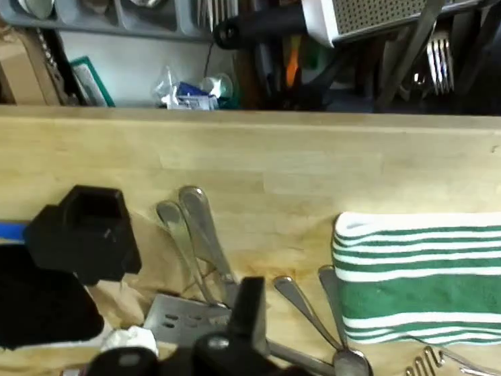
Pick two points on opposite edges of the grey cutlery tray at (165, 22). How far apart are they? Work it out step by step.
True size ≈ 18.2 cm
Edge pixels: (4, 20), (194, 20)
Apparent size = 194 - 4 = 190 px
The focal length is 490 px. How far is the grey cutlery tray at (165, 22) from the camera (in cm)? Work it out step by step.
Distance from the camera = focal length · true size / apparent size = 490 · 18.2 / 190 = 46.9 cm
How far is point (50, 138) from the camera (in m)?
0.43
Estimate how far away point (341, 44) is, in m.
0.48
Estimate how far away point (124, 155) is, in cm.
43.7
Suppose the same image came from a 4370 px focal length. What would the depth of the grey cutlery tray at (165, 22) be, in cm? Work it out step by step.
Distance from the camera = focal length · true size / apparent size = 4370 · 18.2 / 190 = 418.6 cm
